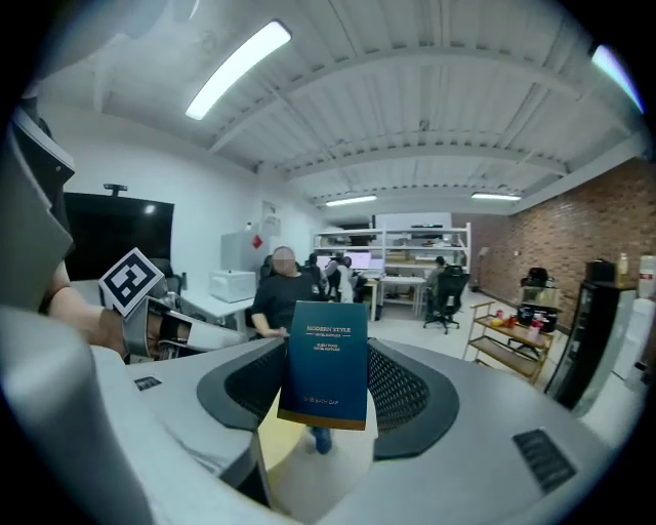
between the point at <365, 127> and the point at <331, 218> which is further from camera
It's the point at <331, 218>.
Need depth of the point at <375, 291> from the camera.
About 3.15 m from the camera.
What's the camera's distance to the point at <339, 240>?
The depth is 5.52 m.
